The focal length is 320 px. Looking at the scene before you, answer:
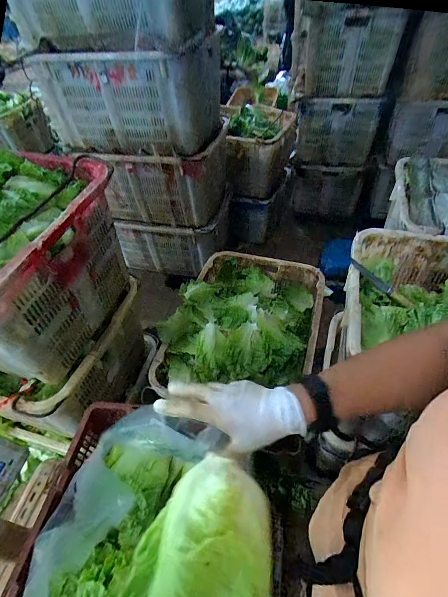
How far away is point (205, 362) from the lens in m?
0.954

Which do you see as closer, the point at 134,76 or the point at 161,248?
the point at 134,76

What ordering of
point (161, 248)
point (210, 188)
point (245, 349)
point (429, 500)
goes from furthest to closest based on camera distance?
point (161, 248) → point (210, 188) → point (245, 349) → point (429, 500)

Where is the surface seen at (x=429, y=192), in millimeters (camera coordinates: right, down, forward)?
(653, -338, 1016)

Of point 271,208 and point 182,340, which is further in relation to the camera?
point 271,208

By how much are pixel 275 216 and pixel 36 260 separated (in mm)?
1512

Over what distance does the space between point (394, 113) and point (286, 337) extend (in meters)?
1.292

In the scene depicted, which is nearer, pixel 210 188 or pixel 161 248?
pixel 210 188

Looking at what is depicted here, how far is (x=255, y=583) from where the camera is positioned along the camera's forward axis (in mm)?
255

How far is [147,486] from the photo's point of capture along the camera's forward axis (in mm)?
545

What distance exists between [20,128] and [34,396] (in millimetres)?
2128

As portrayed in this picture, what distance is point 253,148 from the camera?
65.67 inches

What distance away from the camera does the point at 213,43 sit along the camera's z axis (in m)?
1.277

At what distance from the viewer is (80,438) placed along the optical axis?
25.13 inches

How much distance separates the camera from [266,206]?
1.814m

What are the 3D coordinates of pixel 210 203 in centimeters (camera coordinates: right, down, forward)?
(-6.0, -43.5, 146.8)

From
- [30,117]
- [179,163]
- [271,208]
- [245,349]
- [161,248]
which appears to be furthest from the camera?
[30,117]

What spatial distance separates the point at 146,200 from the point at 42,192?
736mm

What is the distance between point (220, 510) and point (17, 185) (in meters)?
0.761

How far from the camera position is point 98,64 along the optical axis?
1031 mm

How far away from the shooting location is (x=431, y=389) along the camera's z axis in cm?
34.9

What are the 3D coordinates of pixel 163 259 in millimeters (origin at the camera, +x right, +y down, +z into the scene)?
(-307, -195, 1615)

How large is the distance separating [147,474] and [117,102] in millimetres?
1159
